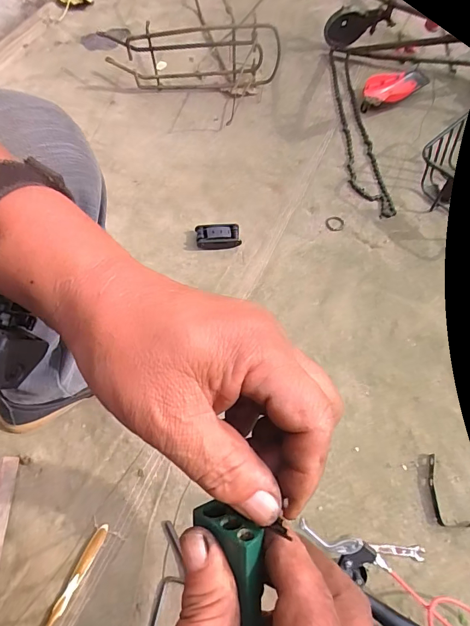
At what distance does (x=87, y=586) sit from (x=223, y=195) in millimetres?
702

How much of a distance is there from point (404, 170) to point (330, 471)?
0.62 m

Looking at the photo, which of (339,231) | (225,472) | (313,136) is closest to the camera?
(225,472)

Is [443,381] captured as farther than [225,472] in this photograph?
Yes

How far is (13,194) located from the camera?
184 millimetres

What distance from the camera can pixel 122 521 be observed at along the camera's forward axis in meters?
0.60

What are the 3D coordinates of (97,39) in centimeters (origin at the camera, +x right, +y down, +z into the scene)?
(-32.8, -65.1, 96.0)

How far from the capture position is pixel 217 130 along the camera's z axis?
0.89 m

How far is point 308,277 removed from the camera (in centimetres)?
76.7

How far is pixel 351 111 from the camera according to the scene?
2.970 feet

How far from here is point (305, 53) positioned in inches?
37.33

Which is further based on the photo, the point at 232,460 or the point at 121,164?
the point at 121,164

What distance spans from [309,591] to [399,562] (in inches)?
21.33

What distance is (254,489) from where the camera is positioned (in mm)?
161

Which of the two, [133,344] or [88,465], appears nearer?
[133,344]

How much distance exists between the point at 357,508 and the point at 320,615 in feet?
1.73

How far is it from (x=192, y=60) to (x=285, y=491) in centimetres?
100.8

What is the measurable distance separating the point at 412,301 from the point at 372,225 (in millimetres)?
174

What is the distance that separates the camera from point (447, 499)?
614 millimetres

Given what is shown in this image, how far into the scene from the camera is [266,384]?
16.0 cm

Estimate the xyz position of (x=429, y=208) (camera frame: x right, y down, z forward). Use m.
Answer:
(0.395, -0.211, 0.818)

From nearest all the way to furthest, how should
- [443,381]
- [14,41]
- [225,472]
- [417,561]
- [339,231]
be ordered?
1. [225,472]
2. [417,561]
3. [443,381]
4. [339,231]
5. [14,41]

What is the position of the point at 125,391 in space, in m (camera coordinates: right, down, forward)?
(-0.042, 0.031, 0.156)
